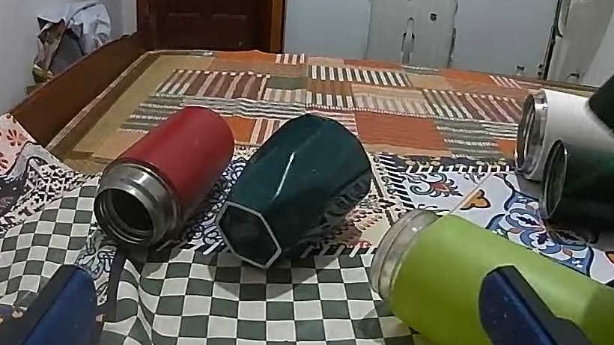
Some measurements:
The dark teal cup has a width of 6.4 cm.
Judging from the image, the dark teal cup is about 10.1 cm long.
Along the camera's viewing axis, the dark teal cup is 25.6 cm out.
